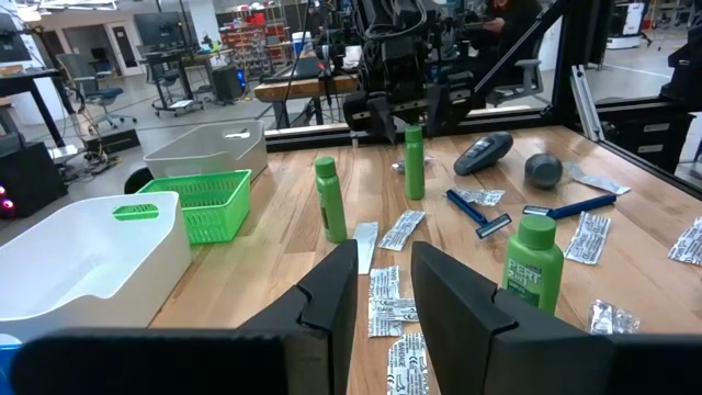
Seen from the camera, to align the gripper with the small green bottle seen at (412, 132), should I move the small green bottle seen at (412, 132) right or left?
Left.
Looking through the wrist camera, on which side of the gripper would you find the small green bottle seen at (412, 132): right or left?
Right.
